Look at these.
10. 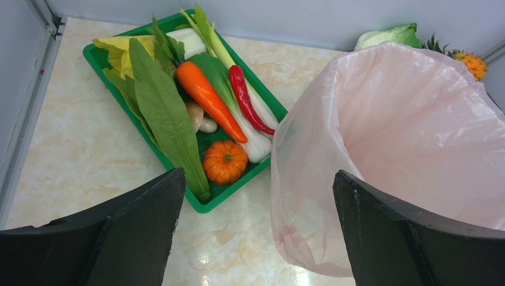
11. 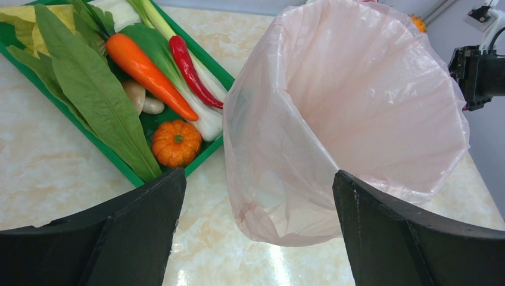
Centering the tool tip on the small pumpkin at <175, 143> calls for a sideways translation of 5.0 inches to the left.
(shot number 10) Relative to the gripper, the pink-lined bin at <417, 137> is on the right.
